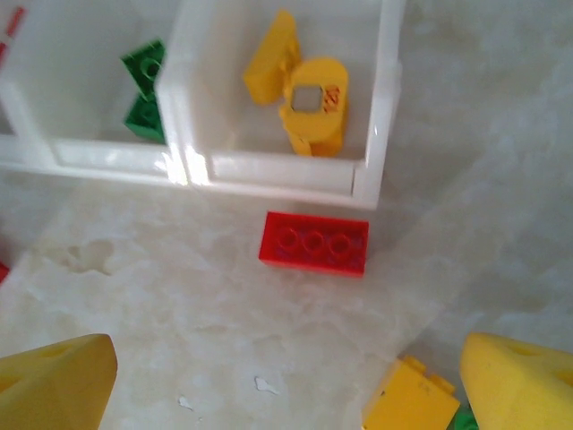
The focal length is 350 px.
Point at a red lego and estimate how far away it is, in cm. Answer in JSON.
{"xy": [313, 243], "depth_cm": 21.5}
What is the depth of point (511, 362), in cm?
7.5
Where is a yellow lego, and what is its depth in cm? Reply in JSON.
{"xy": [407, 399], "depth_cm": 17.1}
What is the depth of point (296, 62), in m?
0.27
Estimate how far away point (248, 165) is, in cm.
21.5
